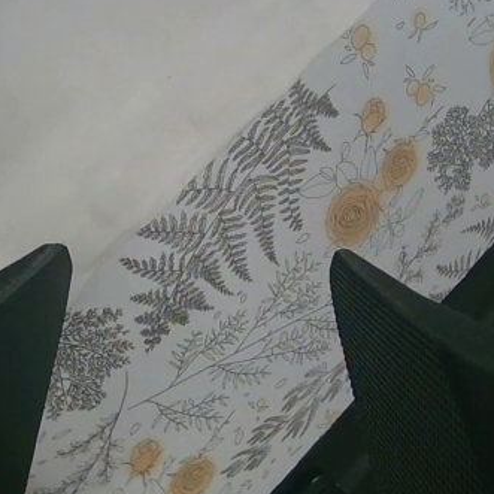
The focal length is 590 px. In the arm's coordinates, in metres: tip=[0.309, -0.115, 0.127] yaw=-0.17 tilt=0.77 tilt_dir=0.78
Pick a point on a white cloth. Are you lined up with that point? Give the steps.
White cloth: at (18, 26)
Where the gripper would land if it went straight down: (65, 166)
Offset right in the picture ≈ -0.016 m
Offset up in the picture ≈ 0.056 m
Picture right, in the arm's axes = (cos(yaw), sin(yaw)) = (cos(-0.17), sin(-0.17)) = (0.986, -0.169)
Picture up, in the arm's axes = (-sin(yaw), cos(yaw)) = (0.169, 0.986)
Move = offset right × picture right + offset up × picture up = -0.016 × (0.986, -0.169) + 0.056 × (0.169, 0.986) = (-0.006, 0.058) m
Goal = tip + move = (0.309, -0.115) + (-0.006, 0.058) = (0.303, -0.057) m
Distance to move = √((-0.006)² + 0.058²) = 0.058 m
Lined up (within 0.02 m)? 0.058 ≥ 0.02, so no
